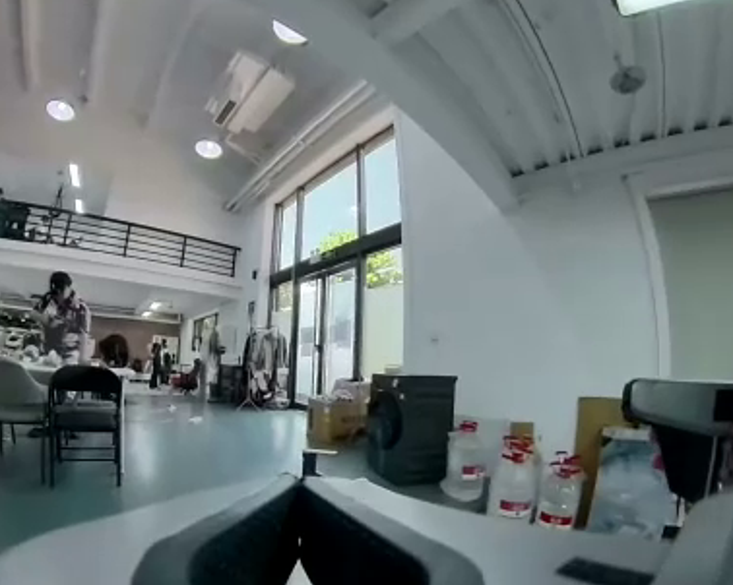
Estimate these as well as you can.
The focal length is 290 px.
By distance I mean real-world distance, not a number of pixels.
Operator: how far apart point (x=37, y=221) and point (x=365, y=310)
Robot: Somewhere around 639.9 cm.
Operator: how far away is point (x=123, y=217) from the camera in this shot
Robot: It's 461.0 cm away.
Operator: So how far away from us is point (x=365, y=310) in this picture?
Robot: That's 418.8 cm.
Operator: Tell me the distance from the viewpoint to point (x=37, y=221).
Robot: Around 345.0 cm.
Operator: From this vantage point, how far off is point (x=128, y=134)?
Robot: It's roughly 459.2 cm from the lens.
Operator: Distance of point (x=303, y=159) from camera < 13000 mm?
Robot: Yep
